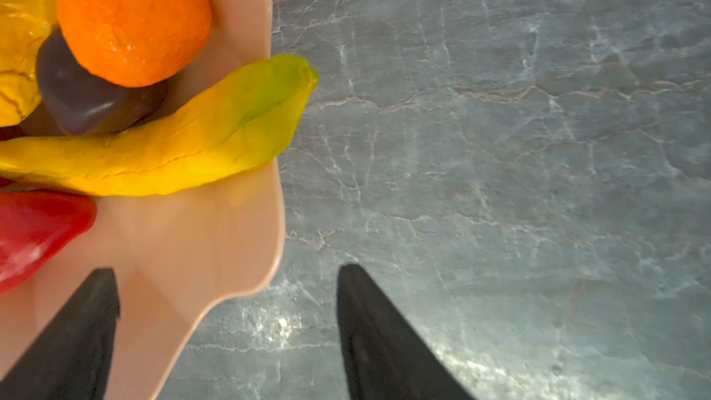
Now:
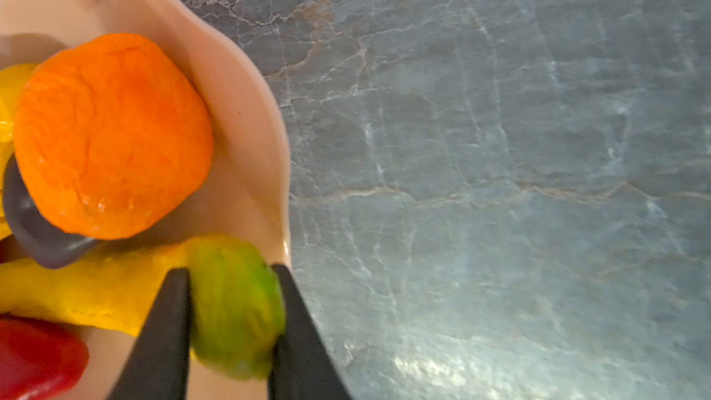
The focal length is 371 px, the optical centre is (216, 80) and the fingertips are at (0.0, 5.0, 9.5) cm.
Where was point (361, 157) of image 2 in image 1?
[336, 73]
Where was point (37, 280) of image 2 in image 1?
[54, 151]
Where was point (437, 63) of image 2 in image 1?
out of view
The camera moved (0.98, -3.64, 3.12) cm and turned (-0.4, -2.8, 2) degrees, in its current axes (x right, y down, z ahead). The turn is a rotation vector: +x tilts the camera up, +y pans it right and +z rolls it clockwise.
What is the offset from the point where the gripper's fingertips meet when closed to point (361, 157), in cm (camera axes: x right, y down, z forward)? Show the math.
Match in image 1: (336, 73)
Lens distortion: small
Corrected for the turn = (336, 73) rotated by (0.4, 2.8, -2) degrees = (356, 66)
Disparity in y = 66 - 157 = -91 px
Pixels from centre = 66 - 80 = -14 px
Depth = (focal length * move down - pixels from centre * move ahead) / disparity = (371 * (-3.64) - (-14) * 3.12) / (-91) = (-1350.44 - (-43.68)) / (-91) = -1306.76 / (-91) = 14.4 cm
Right of the camera ~ 5.6 cm
Down from the camera ~ 2.8 cm
Offset = (right, down, depth) - fingertips = (5.6, 2.8, 14.4) - (0.0, 5.0, 9.5) = (5.6, -2.2, 4.9) cm
Is that point where the fingertips would close? no
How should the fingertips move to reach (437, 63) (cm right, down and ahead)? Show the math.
Match in image 1: out of view, so can't triangulate
Depth by eye ~ 14.0 cm
Right of the camera = (x - centre x) * depth / focal length = (437 - 216) * 14.0 / 371 = 8.3 cm
Down from the camera = (y - centre y) * depth / focal length = (63 - 80) * 14.0 / 371 = -0.6 cm
Offset = (right, down, depth) - fingertips = (8.3, -0.6, 14.0) - (0.0, 5.0, 9.5) = (8.3, -5.6, 4.5) cm
Is that point where the fingertips would close? no
